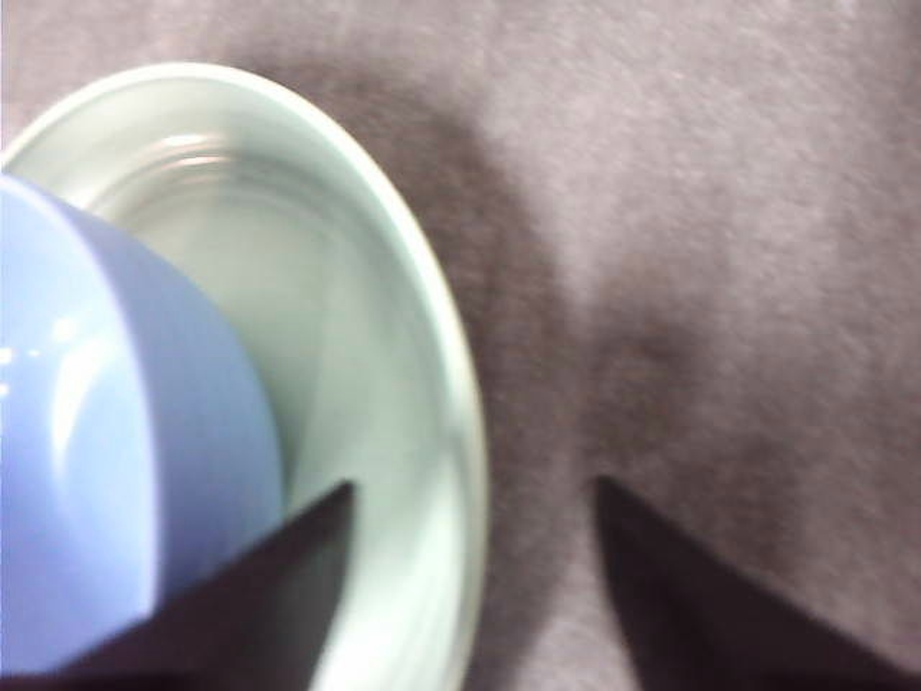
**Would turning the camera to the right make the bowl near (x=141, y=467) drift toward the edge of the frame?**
Yes.

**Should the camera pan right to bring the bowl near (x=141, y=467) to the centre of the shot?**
No.

